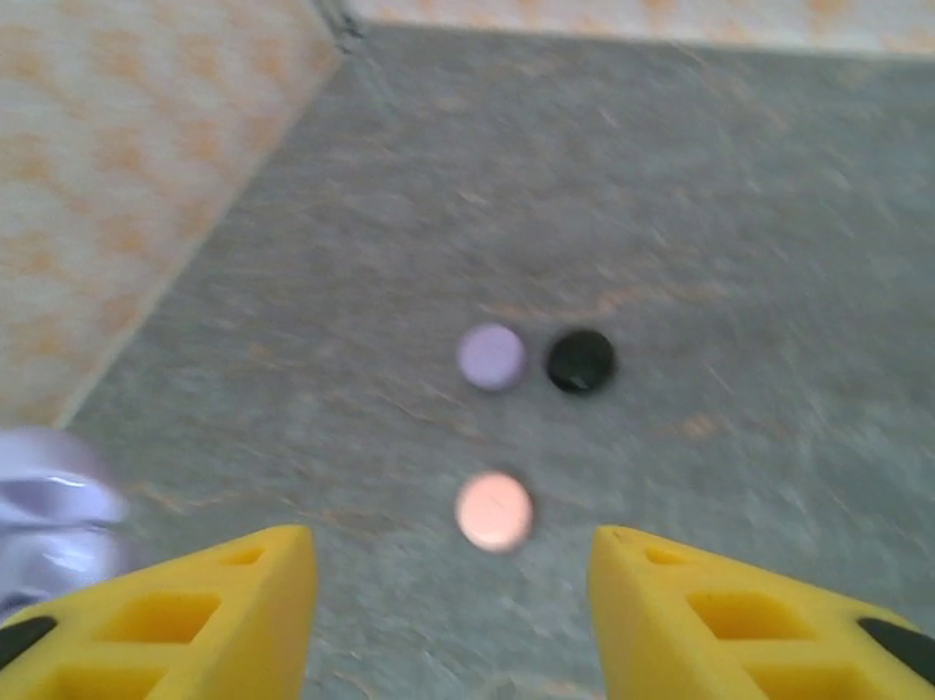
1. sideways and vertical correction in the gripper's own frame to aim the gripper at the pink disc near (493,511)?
2.8 centimetres right, 20.5 centimetres down
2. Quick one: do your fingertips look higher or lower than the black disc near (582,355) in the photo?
Lower
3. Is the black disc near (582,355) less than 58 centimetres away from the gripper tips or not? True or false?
True
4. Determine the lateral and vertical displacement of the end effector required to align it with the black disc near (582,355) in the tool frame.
9.2 centimetres right, 12.8 centimetres down
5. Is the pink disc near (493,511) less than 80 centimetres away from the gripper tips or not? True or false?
True
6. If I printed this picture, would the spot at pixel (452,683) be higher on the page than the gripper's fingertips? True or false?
False
